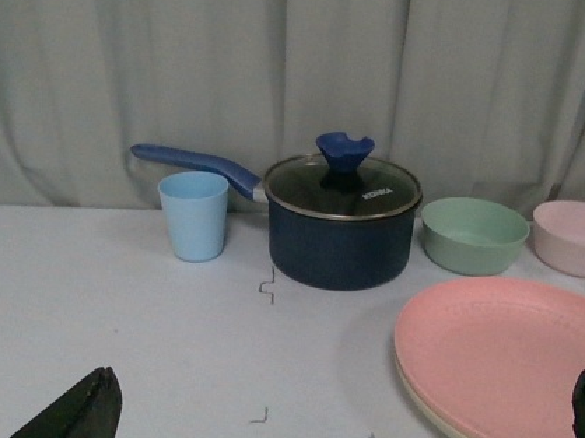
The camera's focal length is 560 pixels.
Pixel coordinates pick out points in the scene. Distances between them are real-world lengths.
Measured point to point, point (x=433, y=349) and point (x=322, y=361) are 10cm apart.
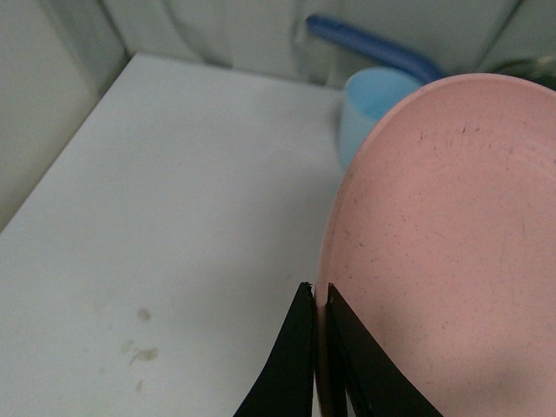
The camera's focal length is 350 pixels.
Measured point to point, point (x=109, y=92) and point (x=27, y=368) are 29cm apart.
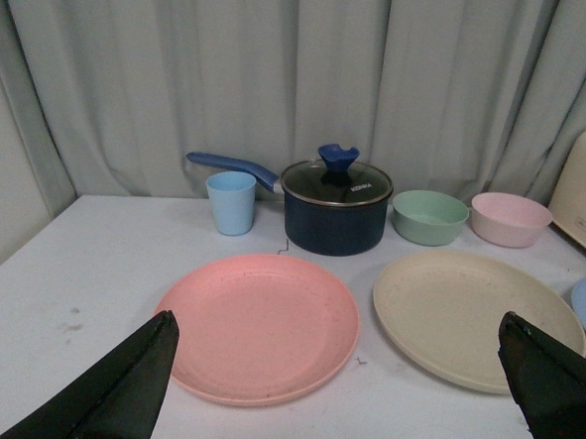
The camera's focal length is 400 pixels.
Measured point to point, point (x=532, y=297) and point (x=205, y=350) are 39cm apart.
